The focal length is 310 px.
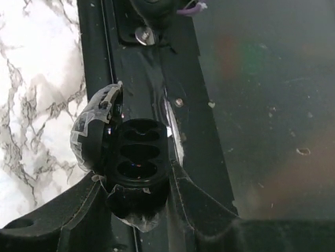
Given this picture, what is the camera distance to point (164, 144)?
0.136 meters

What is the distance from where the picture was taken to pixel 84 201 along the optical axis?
0.092 meters

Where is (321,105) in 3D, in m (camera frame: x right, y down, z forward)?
(0.242, -0.032, 0.493)

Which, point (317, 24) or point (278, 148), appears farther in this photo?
point (317, 24)

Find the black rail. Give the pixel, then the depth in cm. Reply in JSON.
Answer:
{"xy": [99, 39], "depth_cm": 38.9}

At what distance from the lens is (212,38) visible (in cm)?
45.3

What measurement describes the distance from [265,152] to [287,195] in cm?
6.1

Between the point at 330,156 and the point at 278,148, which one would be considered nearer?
the point at 278,148

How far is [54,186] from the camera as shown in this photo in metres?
0.298

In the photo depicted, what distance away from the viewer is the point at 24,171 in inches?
11.50

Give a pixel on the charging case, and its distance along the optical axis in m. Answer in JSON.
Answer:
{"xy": [135, 152], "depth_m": 0.129}

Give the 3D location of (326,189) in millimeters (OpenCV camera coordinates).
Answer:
(220, 88, 434)

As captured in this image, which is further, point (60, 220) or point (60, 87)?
point (60, 87)

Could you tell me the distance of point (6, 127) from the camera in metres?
0.300

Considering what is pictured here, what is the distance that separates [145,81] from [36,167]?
0.164m

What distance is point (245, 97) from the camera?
0.436m

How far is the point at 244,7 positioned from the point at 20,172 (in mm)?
416

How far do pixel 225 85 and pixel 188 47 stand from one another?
0.073 m

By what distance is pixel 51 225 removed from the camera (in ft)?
0.238
